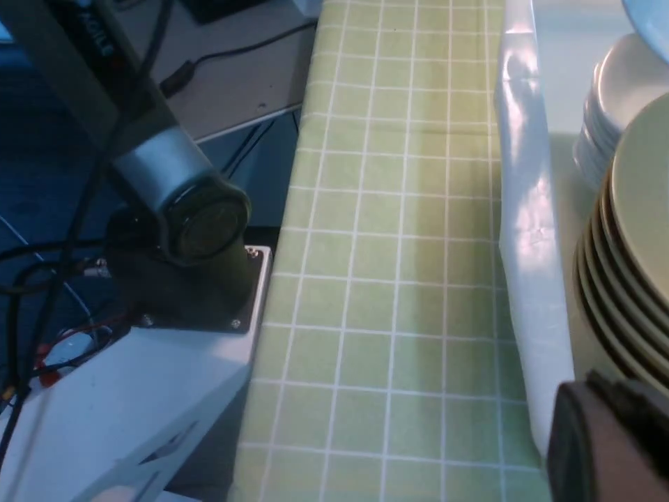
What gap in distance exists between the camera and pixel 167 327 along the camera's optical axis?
50.4cm

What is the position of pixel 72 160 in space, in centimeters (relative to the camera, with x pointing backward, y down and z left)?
(-156.2, -21.5, 62.5)

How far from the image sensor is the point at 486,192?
1.831ft

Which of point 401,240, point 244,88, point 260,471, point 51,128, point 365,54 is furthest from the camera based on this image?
point 51,128

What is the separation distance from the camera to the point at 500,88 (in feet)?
1.452

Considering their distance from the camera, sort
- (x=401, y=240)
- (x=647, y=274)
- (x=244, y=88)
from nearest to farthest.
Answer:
(x=647, y=274), (x=401, y=240), (x=244, y=88)

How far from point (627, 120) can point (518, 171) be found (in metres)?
0.151

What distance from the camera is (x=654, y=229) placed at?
14.87 inches

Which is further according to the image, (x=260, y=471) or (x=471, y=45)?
(x=471, y=45)

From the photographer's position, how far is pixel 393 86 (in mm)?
649

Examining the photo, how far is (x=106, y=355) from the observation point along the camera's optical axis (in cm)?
50.8

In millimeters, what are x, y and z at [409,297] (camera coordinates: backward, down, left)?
(-499, 37, -60)

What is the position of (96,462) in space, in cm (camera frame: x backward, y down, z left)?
(-49.8, 16.3, 18.3)

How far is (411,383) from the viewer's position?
0.456m

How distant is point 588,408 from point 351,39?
657 mm

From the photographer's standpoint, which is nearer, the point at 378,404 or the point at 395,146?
the point at 378,404

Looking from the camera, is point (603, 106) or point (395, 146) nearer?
point (603, 106)

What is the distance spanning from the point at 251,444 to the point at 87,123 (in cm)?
23.2

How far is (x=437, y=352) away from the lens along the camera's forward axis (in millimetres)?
469

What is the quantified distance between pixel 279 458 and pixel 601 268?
0.243 m

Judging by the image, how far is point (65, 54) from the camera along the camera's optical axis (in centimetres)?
31.7

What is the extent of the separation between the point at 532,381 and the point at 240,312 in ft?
0.866

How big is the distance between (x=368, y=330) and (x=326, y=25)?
15.38 inches
